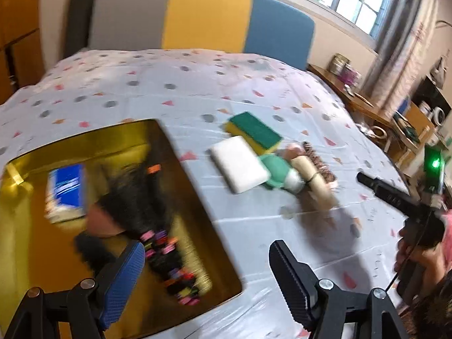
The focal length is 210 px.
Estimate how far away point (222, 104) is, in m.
0.478
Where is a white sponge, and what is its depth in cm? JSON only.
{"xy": [238, 163], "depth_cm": 32.1}
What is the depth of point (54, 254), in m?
0.200
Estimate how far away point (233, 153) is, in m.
0.330
